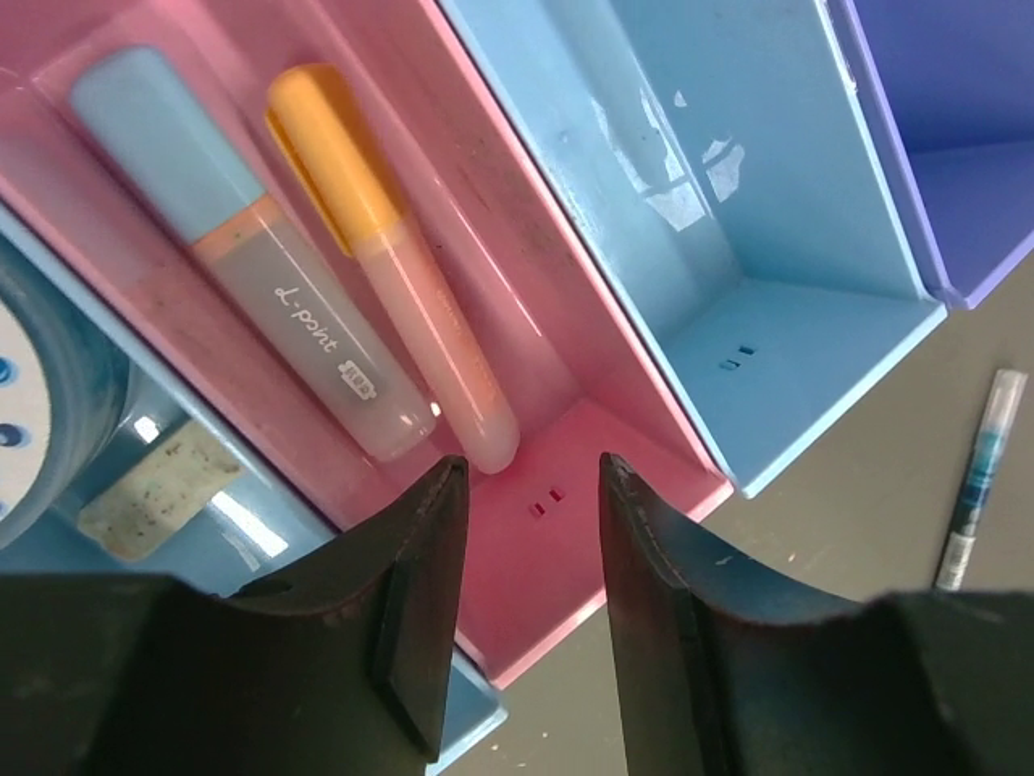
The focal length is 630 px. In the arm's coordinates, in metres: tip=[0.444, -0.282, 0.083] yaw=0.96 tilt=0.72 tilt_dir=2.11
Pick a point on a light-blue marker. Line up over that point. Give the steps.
Light-blue marker: pixel (259, 259)
Where the gripper would land: (487, 428)
Offset right in the picture ≈ -0.057 m
Offset up in the picture ≈ 0.049 m
Picture right, in the arm's axes = (cos(yaw), sin(yaw)) = (cos(0.96), sin(0.96)) = (0.574, 0.819)
Picture up, in the arm's axes = (-sin(yaw), cos(yaw)) = (-0.819, 0.574)
Move = offset right · picture right + offset up · picture up = -0.057 · (0.574, 0.819) + 0.049 · (-0.819, 0.574) = (-0.073, -0.019) m
New position = tip + move = (0.444, -0.282) + (-0.073, -0.019) = (0.371, -0.301) m
Distance to move = √((-0.073)² + (-0.019)²) = 0.075 m
Lined up before the move (within 0.02 m)? 0.075 ≥ 0.02, so no
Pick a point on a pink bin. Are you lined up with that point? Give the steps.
Pink bin: pixel (566, 469)
Where the gripper would land: (487, 428)
Offset right in the picture ≈ 0.021 m
Offset up in the picture ≈ -0.013 m
Picture right, in the arm's axes = (cos(yaw), sin(yaw)) = (cos(0.96), sin(0.96)) = (0.574, 0.819)
Picture up, in the arm's axes = (-sin(yaw), cos(yaw)) = (-0.819, 0.574)
Move = offset right · picture right + offset up · picture up = 0.021 · (0.574, 0.819) + (-0.013) · (-0.819, 0.574) = (0.023, 0.010) m
New position = tip + move = (0.444, -0.282) + (0.023, 0.010) = (0.467, -0.272) m
Distance to move = √(0.023² + 0.010²) = 0.025 m
Lined up (within 0.02 m)? 0.025 ≥ 0.02, so no
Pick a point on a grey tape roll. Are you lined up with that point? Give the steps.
Grey tape roll: pixel (41, 387)
Where the gripper would land: (487, 428)
Offset right in the picture ≈ -0.088 m
Offset up in the picture ≈ 0.031 m
Picture right, in the arm's axes = (cos(yaw), sin(yaw)) = (cos(0.96), sin(0.96)) = (0.574, 0.819)
Picture up, in the arm's axes = (-sin(yaw), cos(yaw)) = (-0.819, 0.574)
Move = offset right · picture right + offset up · picture up = -0.088 · (0.574, 0.819) + 0.031 · (-0.819, 0.574) = (-0.076, -0.054) m
New position = tip + move = (0.444, -0.282) + (-0.076, -0.054) = (0.368, -0.336) m
Distance to move = √((-0.076)² + (-0.054)²) = 0.093 m
Lined up (within 0.02 m)? 0.093 ≥ 0.02, so no
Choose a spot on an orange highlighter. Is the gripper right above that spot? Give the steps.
Orange highlighter: pixel (398, 267)
Where the gripper would land: (487, 428)
Offset right in the picture ≈ -0.024 m
Offset up in the picture ≈ 0.047 m
Picture right, in the arm's axes = (cos(yaw), sin(yaw)) = (cos(0.96), sin(0.96)) = (0.574, 0.819)
Picture up, in the arm's axes = (-sin(yaw), cos(yaw)) = (-0.819, 0.574)
Move = offset right · picture right + offset up · picture up = -0.024 · (0.574, 0.819) + 0.047 · (-0.819, 0.574) = (-0.052, 0.007) m
New position = tip + move = (0.444, -0.282) + (-0.052, 0.007) = (0.392, -0.275) m
Distance to move = √((-0.052)² + 0.007²) = 0.052 m
Lined up (within 0.02 m)? 0.052 ≥ 0.02, so no
